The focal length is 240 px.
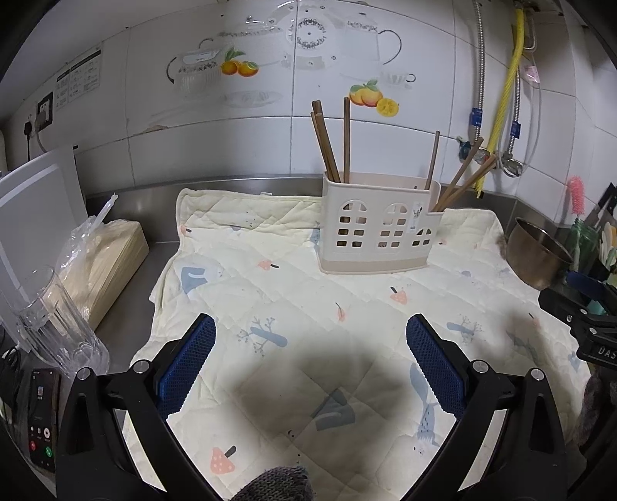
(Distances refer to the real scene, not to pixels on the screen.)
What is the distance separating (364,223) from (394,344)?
0.17 metres

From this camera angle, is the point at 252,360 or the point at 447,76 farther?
the point at 447,76

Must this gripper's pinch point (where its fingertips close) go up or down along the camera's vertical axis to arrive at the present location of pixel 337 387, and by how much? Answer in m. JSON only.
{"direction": "down", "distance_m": 0.104}

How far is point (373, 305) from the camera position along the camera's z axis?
0.31m

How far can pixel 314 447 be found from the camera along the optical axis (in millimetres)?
153

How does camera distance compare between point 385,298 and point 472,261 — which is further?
point 472,261

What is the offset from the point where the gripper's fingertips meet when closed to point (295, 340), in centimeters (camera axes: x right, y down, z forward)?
(-1.7, 6.9, 12.6)

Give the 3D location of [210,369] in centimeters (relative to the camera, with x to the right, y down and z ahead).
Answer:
(-10.5, 12.7, 21.1)

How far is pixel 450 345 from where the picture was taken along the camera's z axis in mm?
77

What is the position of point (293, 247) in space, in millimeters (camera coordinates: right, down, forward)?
(-30, -3, 412)

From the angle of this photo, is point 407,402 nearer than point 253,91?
Yes

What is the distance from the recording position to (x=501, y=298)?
12.22 inches

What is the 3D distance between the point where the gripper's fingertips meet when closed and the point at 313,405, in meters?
0.13

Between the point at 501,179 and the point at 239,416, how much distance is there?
2.441ft

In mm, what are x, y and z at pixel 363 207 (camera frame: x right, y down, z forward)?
(70, -55, 306)

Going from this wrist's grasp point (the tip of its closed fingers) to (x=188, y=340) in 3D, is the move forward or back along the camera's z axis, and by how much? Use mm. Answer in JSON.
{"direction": "back", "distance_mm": 48}

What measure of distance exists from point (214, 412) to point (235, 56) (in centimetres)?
49.8

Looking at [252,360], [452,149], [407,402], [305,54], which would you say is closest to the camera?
[407,402]

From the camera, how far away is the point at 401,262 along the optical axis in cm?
36.5

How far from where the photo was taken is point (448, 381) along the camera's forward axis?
0.209 ft

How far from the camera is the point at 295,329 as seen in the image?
271 millimetres

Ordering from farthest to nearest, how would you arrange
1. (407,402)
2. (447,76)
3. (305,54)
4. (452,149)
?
(452,149) → (447,76) → (305,54) → (407,402)

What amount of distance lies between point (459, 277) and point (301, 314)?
28.5 centimetres

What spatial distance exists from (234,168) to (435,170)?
41.8 centimetres

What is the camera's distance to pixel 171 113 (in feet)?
1.06

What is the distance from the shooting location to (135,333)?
9.50 inches

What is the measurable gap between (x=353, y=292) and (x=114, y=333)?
35.3 centimetres
